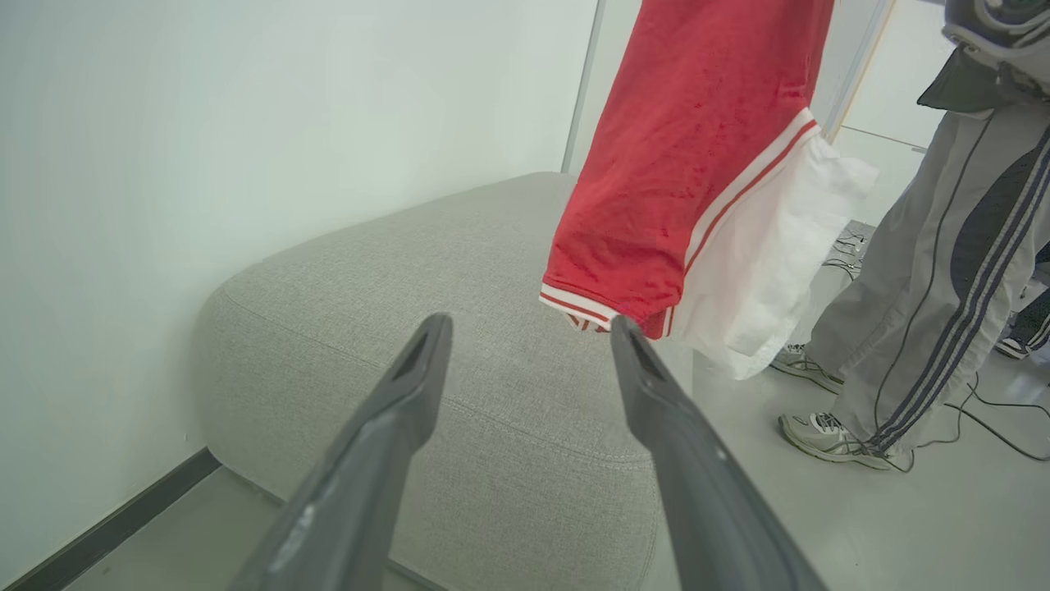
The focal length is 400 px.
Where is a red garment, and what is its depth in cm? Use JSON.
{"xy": [705, 121], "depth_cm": 24.9}
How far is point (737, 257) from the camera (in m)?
0.269
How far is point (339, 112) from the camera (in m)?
0.559
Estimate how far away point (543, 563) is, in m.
0.346
